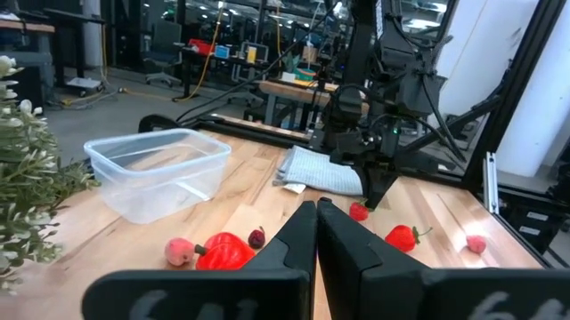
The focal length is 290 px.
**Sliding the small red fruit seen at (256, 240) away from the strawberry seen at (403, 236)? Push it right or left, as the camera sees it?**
left

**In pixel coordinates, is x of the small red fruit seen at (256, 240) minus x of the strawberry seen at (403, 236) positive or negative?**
negative

